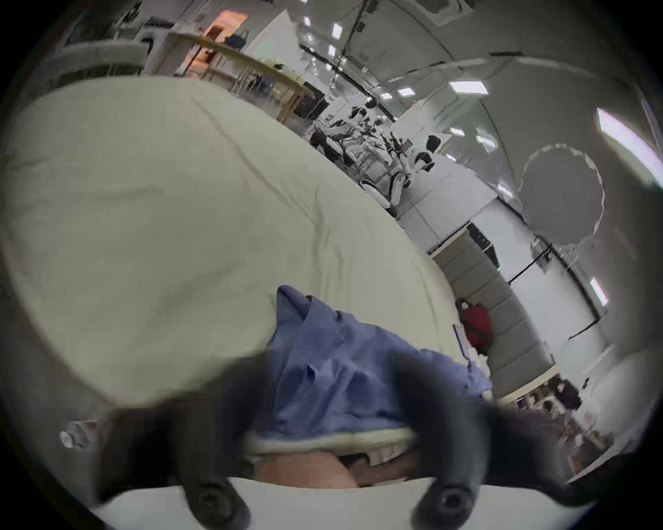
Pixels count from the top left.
1. Verify: point (350, 155) has smaller depth from the camera than point (315, 132).
no
2. Distance of point (265, 183) from the lens (millimeters)?
314 millimetres
3. Depth reading at point (474, 327) (millimeters)?
775 millimetres
4. What is the depth value of point (182, 370) (millimeters)?
91 millimetres
